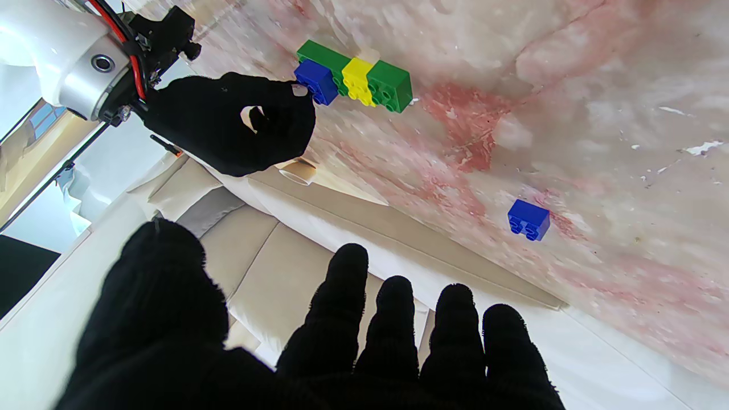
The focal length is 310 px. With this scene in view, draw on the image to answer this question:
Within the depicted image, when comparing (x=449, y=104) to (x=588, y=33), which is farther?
(x=449, y=104)

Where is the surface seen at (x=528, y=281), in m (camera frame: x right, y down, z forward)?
(0.241, 0.107, 0.468)

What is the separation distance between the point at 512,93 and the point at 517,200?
13.0 cm

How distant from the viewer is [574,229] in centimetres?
28.0

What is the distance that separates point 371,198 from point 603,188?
0.452m

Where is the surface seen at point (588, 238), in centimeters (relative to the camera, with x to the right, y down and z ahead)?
(19.7, 2.5, 27.7)

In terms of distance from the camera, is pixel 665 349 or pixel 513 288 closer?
pixel 665 349

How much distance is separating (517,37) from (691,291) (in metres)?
0.252

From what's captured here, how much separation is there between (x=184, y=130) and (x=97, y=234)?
3.020 ft

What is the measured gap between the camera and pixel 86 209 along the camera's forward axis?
7.208ft

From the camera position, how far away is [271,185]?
776mm

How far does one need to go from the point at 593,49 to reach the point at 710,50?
42 millimetres

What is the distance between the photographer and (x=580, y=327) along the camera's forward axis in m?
0.433

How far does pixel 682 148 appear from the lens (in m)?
0.157

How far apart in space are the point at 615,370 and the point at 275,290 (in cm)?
58.2

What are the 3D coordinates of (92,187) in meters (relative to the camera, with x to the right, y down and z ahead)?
(-1.893, -0.158, 2.109)

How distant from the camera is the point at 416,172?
1.295 feet

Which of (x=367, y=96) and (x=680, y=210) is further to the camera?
(x=367, y=96)

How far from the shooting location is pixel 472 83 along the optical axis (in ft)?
0.697

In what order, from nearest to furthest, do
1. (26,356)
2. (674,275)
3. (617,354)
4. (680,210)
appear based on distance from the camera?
(680,210) < (674,275) < (617,354) < (26,356)

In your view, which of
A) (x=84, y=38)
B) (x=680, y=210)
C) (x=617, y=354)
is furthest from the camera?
(x=617, y=354)

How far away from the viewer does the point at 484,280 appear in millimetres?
501

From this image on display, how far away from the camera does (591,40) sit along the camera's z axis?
5.63 inches
